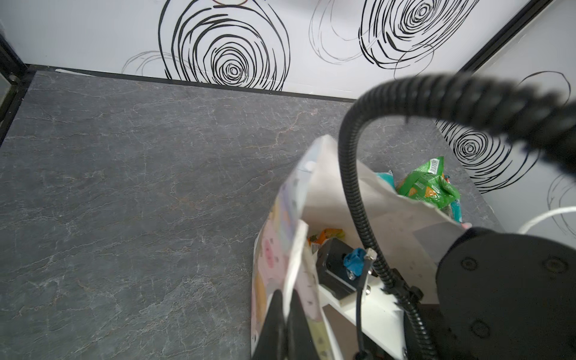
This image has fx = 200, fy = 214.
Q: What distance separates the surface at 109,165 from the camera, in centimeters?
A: About 35.2 cm from the camera.
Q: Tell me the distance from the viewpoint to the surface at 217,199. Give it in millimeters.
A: It's roughly 380 mm from the lens.
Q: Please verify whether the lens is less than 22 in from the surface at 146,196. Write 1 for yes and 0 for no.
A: 1
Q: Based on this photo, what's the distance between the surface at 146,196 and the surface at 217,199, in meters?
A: Looks like 0.115 m.
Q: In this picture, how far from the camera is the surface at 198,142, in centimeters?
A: Roughly 42.4 cm from the viewpoint.
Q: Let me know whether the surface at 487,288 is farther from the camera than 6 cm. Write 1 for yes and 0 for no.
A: 1
